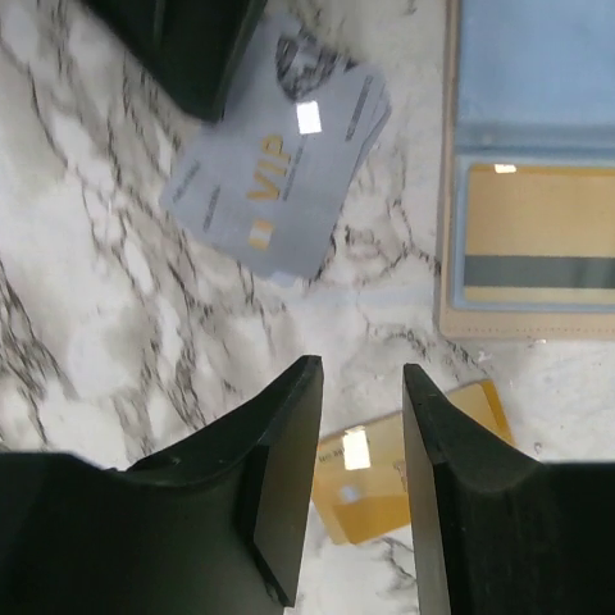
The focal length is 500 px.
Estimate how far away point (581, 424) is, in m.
0.229
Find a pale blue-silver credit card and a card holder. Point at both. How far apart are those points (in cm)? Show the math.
Pale blue-silver credit card: pixel (256, 186), depth ~ 20.2 cm
Card holder: pixel (575, 103), depth ~ 19.7 cm
Offset in the image plane ~ 13.1 cm
Depth offset = 20.2 - 19.7 = 0.5 cm
Straight-line distance = sqrt(offset in the image plane**2 + depth offset**2) = sqrt(13.1**2 + 0.5**2) = 13.1 cm
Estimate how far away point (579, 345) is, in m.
0.220
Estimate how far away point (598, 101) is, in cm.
19.6
